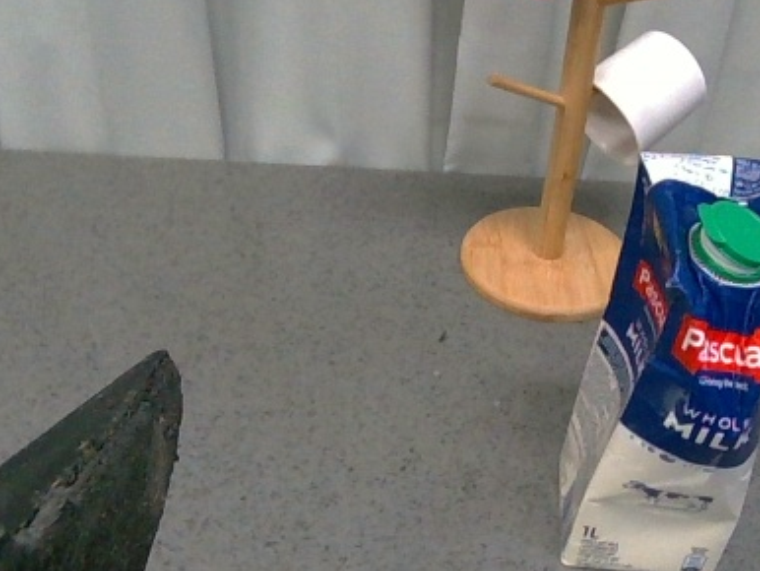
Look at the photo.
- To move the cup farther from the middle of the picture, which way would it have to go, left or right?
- Right
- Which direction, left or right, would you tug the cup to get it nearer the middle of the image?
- Left
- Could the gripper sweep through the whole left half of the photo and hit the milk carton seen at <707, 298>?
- No
